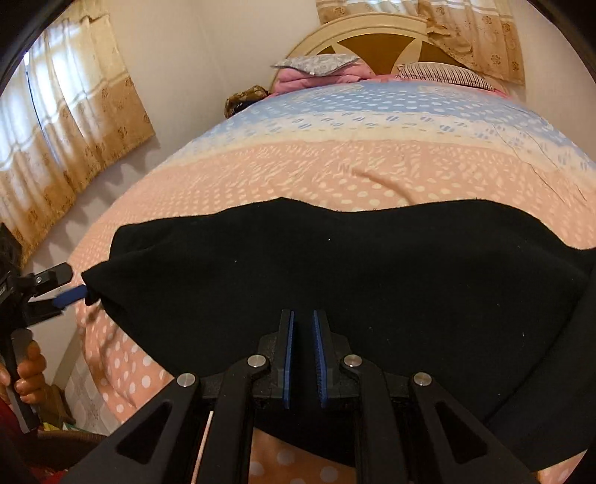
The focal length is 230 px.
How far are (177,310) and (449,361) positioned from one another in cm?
18.4

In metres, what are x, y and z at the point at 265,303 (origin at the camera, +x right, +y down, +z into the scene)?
(-0.022, 0.030, 0.147)

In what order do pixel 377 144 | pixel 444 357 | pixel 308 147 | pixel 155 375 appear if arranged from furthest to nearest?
1. pixel 308 147
2. pixel 377 144
3. pixel 155 375
4. pixel 444 357

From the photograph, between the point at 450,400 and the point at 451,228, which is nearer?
the point at 450,400

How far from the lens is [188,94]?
4.447 feet

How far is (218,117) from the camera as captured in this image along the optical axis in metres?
1.697

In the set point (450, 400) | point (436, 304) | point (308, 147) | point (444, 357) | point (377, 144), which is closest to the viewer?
point (450, 400)

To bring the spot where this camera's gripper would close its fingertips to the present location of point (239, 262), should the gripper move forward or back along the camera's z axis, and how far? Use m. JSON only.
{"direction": "forward", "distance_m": 0.044}

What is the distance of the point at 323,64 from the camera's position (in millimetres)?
937

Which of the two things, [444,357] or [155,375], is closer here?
[444,357]

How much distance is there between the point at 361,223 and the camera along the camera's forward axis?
0.164 metres

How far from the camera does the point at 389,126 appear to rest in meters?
0.353

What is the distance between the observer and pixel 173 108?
4.249 feet

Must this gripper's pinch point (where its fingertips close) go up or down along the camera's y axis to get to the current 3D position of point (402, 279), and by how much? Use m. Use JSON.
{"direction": "up", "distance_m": 0.023}

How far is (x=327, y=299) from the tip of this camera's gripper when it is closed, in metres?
0.020

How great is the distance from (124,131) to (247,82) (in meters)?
1.123

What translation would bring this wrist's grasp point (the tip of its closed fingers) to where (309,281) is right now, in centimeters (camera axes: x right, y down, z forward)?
(0.5, -2.1, 1.7)

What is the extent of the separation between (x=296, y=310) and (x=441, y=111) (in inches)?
22.84

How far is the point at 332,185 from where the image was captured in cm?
23.6

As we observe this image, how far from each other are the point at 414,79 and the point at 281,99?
2.558ft

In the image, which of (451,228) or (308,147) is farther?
(308,147)

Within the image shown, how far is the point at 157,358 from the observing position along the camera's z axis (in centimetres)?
13.6

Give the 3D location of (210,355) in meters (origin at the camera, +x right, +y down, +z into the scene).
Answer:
(-0.056, 0.062, 0.127)

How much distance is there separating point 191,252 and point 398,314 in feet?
0.546

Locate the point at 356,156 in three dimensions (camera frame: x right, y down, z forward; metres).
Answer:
(0.076, -0.134, 0.281)

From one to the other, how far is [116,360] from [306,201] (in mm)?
253

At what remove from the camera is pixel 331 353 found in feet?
0.280
